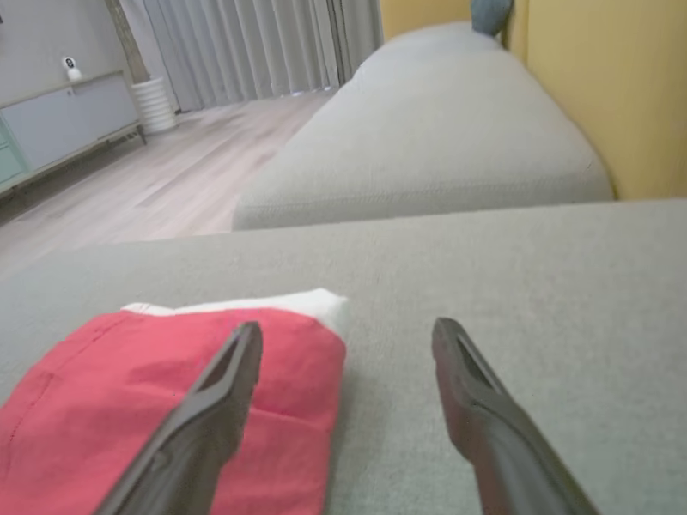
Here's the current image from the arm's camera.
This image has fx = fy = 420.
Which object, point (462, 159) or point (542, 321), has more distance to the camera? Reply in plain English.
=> From the camera's viewpoint, the farther of point (462, 159) and point (542, 321) is point (462, 159).
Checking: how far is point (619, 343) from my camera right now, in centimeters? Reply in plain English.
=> Point (619, 343) lies at roughly 22.1 cm from the camera.
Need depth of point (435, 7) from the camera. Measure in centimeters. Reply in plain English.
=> Point (435, 7) is at a depth of 254.2 cm.
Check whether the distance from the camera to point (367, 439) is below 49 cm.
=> yes
